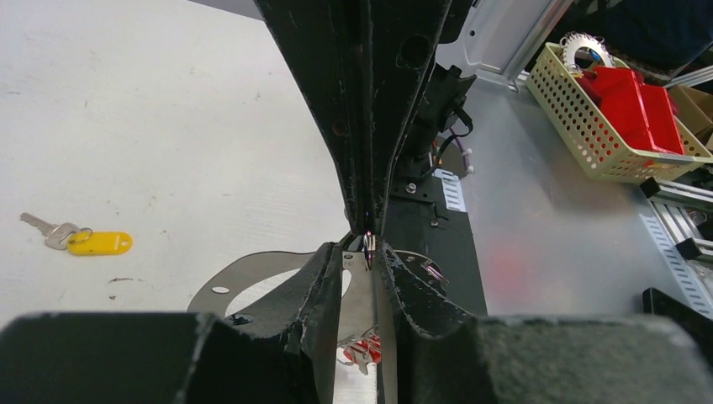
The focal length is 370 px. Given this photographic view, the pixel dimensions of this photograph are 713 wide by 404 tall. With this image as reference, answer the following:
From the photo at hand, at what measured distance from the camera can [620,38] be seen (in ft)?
4.584

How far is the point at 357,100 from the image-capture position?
0.368ft

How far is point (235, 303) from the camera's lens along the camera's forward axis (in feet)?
1.079

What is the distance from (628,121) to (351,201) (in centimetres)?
65.7

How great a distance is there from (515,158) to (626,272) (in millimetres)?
229

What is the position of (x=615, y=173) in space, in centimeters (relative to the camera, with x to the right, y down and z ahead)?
(43.3, -5.5, 61.4)

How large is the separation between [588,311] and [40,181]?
61.4 cm

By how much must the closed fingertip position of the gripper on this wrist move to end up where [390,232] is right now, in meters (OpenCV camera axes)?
(0.037, 0.012, 0.278)

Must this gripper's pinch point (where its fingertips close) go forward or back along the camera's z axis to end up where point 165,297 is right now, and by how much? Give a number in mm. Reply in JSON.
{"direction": "forward", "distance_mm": 163}

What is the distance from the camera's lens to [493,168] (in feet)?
1.853

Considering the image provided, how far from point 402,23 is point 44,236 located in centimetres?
36.9

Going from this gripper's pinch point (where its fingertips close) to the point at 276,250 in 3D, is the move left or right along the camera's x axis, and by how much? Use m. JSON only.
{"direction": "left", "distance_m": 0.084}

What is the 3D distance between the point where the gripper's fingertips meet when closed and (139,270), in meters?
0.261

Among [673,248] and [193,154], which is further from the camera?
[673,248]

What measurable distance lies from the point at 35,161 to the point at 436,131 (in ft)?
1.436

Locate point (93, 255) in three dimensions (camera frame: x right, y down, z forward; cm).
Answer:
(-23.4, 4.3, 31.6)

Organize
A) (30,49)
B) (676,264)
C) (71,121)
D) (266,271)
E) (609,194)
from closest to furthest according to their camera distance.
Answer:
1. (266,271)
2. (71,121)
3. (30,49)
4. (676,264)
5. (609,194)

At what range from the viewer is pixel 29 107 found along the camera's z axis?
1.262 ft

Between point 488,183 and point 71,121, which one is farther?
point 488,183

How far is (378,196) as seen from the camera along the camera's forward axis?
138 millimetres

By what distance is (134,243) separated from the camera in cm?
33.3

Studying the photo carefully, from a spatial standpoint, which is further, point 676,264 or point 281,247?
point 676,264

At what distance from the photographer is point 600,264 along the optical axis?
50.5 centimetres

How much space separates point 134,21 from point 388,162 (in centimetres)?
57.5

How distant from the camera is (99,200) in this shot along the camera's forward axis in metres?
0.347

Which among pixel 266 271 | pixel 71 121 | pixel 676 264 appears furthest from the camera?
pixel 676 264

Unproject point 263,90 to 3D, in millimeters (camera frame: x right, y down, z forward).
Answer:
(-137, -163, 512)
